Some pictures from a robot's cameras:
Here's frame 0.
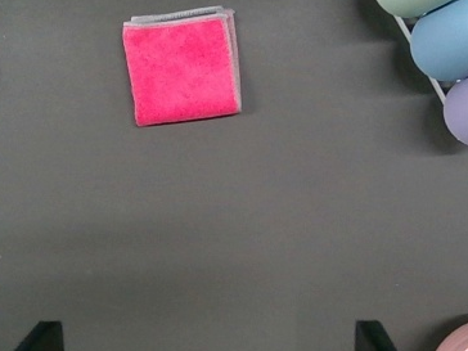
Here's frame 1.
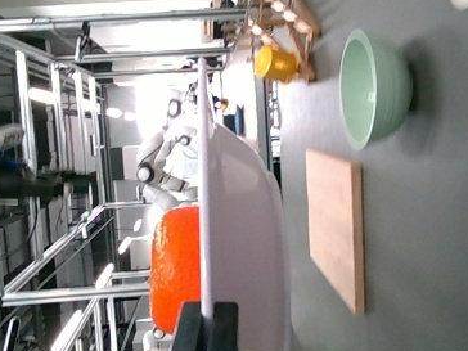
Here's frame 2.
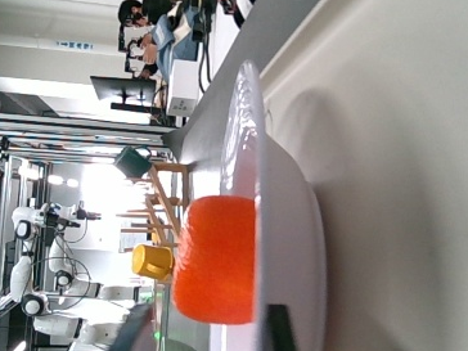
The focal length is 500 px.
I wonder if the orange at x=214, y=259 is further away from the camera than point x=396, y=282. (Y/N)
Y
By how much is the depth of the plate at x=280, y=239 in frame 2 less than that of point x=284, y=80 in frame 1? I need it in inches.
34.7 inches
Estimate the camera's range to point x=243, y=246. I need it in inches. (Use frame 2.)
approx. 9.3 inches
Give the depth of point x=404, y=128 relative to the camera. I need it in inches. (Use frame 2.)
approx. 6.4 inches
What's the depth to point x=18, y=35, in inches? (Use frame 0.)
approx. 22.3 inches
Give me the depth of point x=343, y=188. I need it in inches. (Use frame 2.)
approx. 8.2 inches
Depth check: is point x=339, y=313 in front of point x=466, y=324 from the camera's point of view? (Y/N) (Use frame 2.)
N
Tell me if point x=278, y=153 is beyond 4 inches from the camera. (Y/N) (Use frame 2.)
Y
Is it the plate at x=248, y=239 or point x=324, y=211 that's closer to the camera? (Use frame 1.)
the plate at x=248, y=239
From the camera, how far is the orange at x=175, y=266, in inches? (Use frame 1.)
approx. 9.1 inches
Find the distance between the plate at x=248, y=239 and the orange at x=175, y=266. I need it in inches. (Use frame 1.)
approx. 2.6 inches
